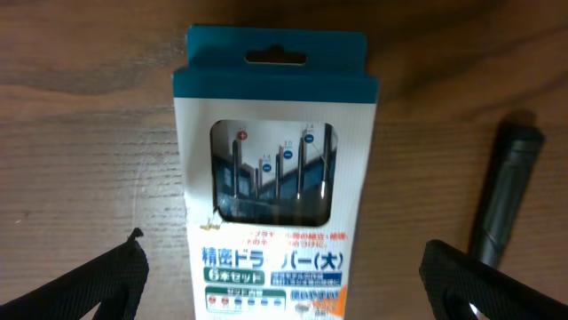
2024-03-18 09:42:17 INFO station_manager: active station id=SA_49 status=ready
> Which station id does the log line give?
SA_49
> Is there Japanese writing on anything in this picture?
Yes, there is.
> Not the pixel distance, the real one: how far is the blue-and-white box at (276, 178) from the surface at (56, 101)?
Somewhere around 4.1 inches.
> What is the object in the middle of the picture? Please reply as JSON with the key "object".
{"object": "packaged precision screwdriver set"}
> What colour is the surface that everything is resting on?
Brown
